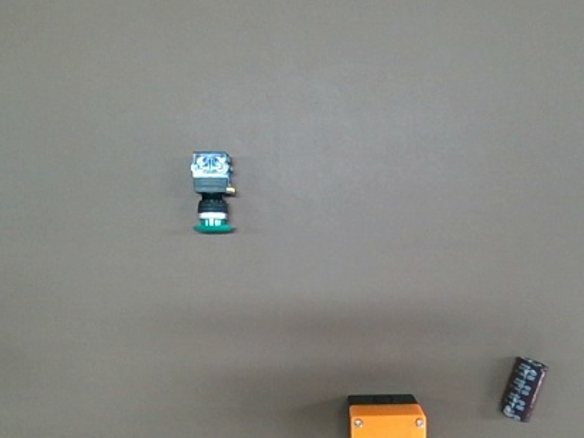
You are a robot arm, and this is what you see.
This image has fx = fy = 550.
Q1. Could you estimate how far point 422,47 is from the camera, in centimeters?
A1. 56.0 cm.

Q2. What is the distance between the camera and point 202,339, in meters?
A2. 0.576 m.

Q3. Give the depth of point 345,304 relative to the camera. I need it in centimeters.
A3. 56.9 cm.

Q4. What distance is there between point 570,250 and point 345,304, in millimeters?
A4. 241 mm.

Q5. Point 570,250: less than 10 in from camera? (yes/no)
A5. No.

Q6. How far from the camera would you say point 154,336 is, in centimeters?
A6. 57.9 cm.

